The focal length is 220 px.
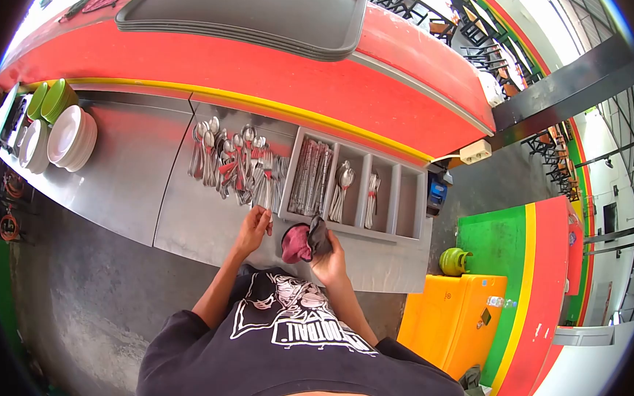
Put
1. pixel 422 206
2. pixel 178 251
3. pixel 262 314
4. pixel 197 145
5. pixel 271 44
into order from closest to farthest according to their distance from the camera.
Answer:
1. pixel 271 44
2. pixel 262 314
3. pixel 178 251
4. pixel 197 145
5. pixel 422 206

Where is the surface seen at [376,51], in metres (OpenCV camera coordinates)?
(0.128, -0.318, 0.396)

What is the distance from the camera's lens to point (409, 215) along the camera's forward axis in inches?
30.04

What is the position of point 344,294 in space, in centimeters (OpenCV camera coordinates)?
(6.1, 21.9, 47.0)

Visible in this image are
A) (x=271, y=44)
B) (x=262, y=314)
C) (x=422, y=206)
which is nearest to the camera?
(x=271, y=44)

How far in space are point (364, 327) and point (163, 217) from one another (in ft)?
2.13

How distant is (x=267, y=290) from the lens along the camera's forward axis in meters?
0.46

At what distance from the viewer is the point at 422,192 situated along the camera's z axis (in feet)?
2.46

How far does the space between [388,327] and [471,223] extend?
4.095 feet

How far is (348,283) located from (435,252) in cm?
169.4

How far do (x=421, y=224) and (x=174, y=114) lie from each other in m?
0.96

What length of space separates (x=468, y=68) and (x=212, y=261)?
1052 millimetres

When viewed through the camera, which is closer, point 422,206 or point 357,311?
point 357,311

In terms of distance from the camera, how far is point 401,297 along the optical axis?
1644 millimetres

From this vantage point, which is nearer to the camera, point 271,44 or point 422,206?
point 271,44

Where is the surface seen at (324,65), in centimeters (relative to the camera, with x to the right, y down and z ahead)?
(1.7, -30.9, 45.4)

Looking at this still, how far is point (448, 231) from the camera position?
190.1 centimetres

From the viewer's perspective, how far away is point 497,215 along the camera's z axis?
1.57m

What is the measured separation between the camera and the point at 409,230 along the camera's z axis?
759mm

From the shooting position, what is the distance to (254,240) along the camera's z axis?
0.48 m

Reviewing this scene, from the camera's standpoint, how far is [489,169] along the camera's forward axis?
7.315 ft

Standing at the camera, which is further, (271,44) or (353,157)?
(353,157)

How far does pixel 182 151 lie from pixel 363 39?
620mm
